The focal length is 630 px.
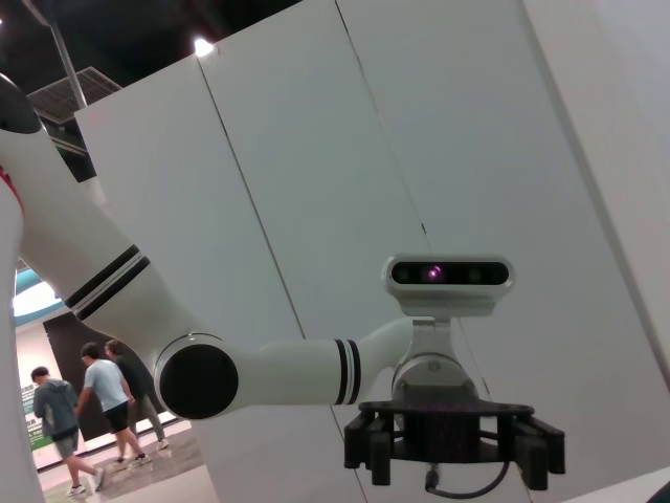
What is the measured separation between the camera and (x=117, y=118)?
1.447m

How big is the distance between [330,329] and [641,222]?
2.113 feet

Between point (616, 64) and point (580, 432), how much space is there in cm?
72.6

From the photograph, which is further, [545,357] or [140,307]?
[545,357]

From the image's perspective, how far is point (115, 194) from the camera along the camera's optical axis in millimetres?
1452

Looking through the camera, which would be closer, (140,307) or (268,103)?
(140,307)

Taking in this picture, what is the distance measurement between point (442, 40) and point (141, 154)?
70.5 centimetres

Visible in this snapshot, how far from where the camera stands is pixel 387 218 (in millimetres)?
1350

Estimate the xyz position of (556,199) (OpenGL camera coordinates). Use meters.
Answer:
(0.435, 0.110, -1.294)

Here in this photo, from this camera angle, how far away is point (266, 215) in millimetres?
1394

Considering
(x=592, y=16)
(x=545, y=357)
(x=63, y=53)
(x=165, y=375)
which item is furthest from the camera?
(x=63, y=53)

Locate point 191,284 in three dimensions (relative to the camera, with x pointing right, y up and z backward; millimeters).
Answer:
(-340, -69, -1426)

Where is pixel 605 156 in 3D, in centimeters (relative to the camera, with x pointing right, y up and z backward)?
(47.8, 17.6, -116.0)

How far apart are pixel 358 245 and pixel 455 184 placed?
24.1 cm

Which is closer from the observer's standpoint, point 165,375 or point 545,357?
point 165,375

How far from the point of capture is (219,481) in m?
1.429

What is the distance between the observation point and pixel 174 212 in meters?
1.428

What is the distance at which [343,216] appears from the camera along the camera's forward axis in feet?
4.478

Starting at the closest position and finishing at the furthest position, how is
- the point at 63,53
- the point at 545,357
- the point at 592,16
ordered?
the point at 592,16
the point at 545,357
the point at 63,53

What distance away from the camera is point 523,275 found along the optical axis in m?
1.307

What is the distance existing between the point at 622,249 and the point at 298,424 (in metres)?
0.761

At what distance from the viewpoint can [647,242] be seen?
3.653 ft

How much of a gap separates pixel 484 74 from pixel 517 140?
6.03 inches
